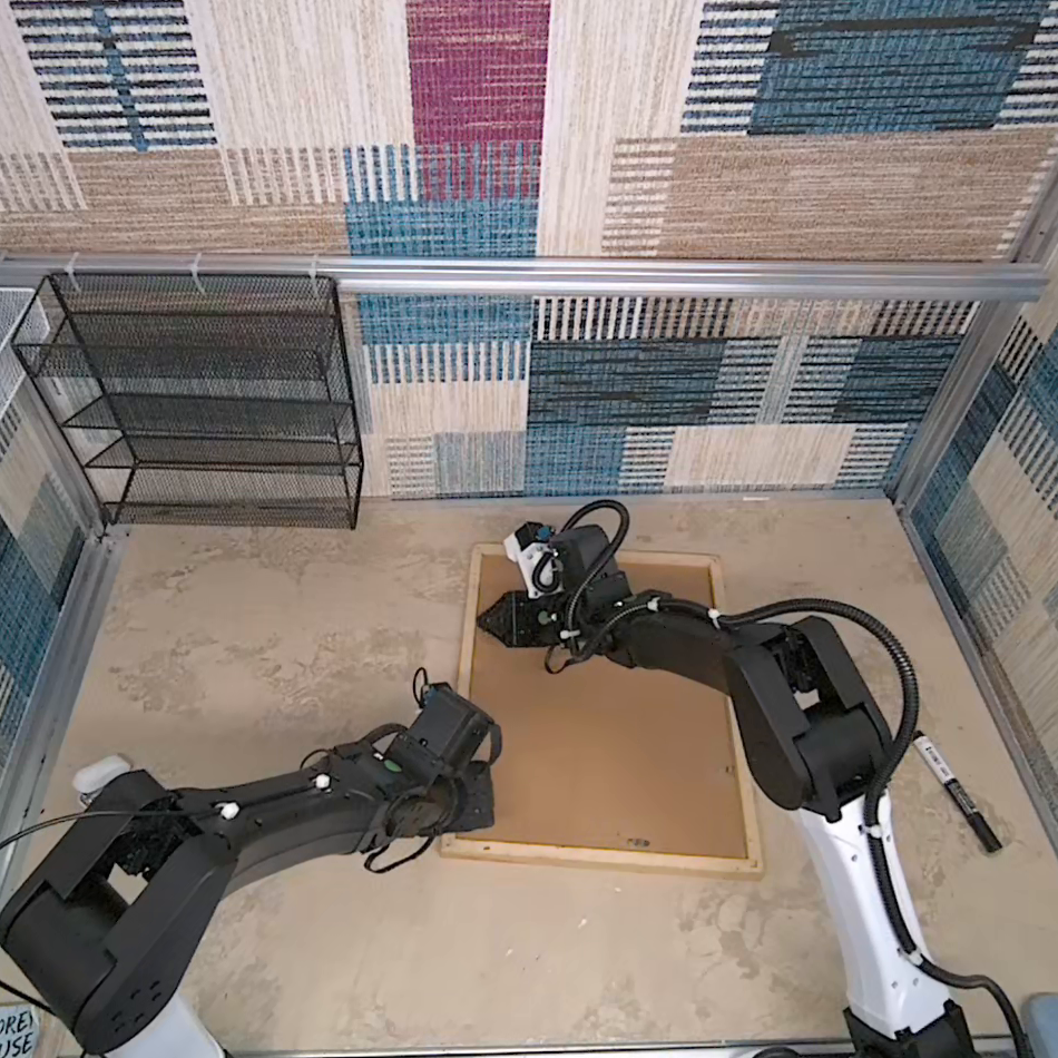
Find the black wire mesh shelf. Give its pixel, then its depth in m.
(182, 399), 1.124 m
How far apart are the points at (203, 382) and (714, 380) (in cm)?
68.0
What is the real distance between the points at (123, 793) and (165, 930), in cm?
8.5
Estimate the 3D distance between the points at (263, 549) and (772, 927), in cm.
79.0
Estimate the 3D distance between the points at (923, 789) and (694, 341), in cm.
60.2
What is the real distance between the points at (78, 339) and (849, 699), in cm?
92.0
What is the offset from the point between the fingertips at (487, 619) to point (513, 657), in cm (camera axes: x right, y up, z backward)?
3.0, -4.1, 8.1
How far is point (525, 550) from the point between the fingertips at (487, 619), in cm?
11.6
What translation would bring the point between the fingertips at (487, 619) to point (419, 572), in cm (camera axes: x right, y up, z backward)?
-9.1, 6.1, -8.1
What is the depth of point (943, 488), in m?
1.18
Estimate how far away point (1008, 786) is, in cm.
95.2
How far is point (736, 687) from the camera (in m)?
0.65
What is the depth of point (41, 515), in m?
1.14
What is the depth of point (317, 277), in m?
0.94
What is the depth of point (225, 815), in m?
0.52
